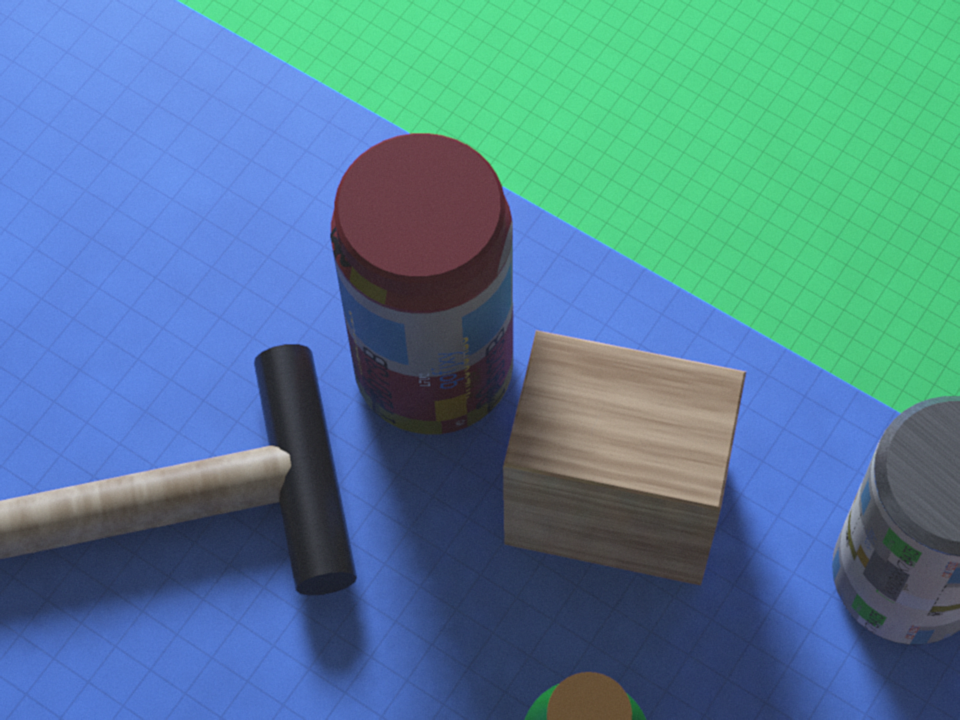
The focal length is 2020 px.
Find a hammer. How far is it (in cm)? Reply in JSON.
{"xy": [218, 486], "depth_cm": 87.6}
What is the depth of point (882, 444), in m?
0.777
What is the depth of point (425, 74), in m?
1.951
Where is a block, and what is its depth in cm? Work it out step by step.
Position in the image: (620, 456)
Opposite edges: (511, 436), (725, 478)
Size in the image = sqrt((725 - 511)**2 + (478 - 436)**2) = 218 px
Actual size ~ 8.6 cm
Distance from the camera = focal length * actual size / size in the image = 2020 * 8.6 / 218 = 79.7 cm
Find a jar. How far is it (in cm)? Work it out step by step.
Position in the image: (426, 281)
Opposite edges: (338, 284), (512, 284)
Size in the image = 512 - 338 = 174 px
Actual size ~ 7.1 cm
Distance from the camera = focal length * actual size / size in the image = 2020 * 7.1 / 174 = 82.4 cm
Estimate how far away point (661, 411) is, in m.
0.811
